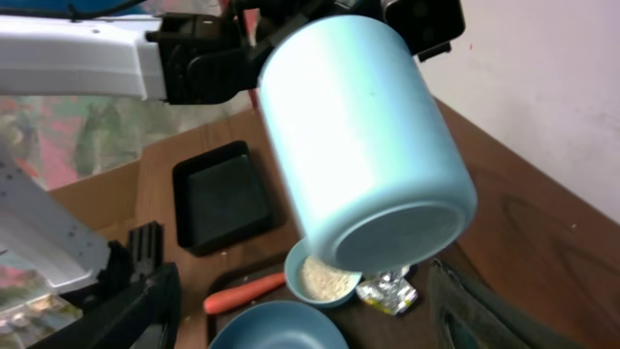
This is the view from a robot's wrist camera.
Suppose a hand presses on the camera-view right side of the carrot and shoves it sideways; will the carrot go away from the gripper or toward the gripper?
away from the gripper
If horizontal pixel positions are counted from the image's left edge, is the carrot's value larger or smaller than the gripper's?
smaller
